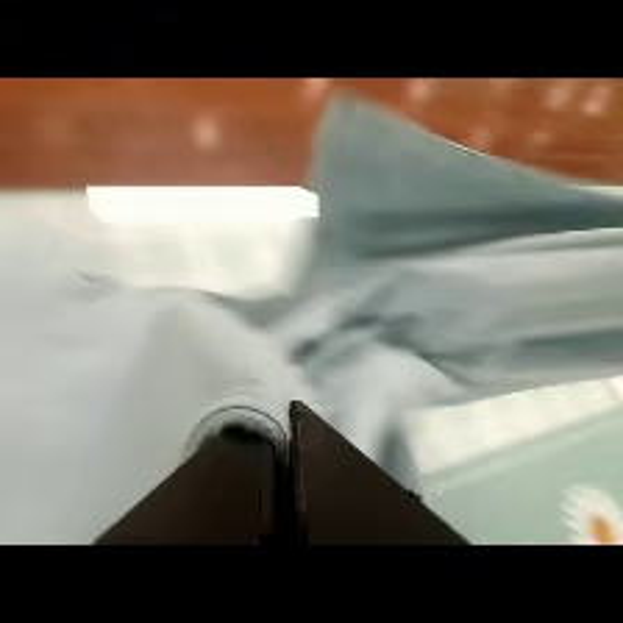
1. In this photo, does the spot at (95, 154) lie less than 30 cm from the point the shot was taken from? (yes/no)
no
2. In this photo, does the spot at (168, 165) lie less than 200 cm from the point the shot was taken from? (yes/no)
yes
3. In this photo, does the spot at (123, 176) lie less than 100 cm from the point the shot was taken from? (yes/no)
yes
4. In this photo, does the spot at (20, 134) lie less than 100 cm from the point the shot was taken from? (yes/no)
yes
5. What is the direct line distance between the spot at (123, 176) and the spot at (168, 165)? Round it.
0.05 m
